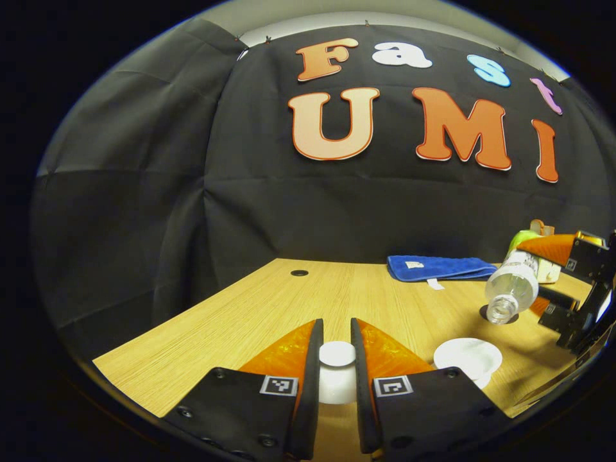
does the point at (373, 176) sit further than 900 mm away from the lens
Nope.
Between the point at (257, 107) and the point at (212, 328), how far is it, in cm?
79.7
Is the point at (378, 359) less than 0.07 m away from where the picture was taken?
Nope.
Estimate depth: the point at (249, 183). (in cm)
69.0
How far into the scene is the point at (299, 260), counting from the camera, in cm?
75.3
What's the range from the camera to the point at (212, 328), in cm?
29.6
